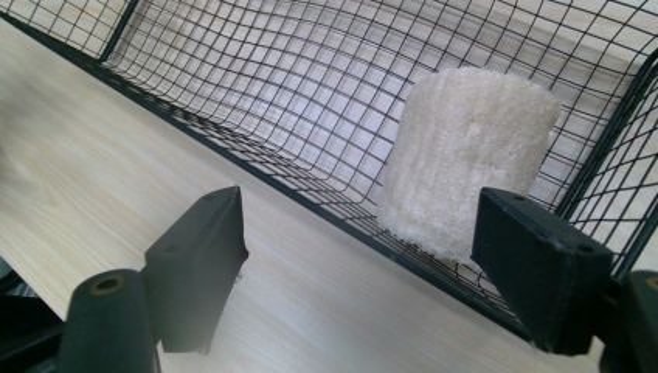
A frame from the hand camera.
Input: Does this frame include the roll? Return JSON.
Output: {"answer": true}
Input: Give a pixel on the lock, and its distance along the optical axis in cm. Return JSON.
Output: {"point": null, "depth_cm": null}
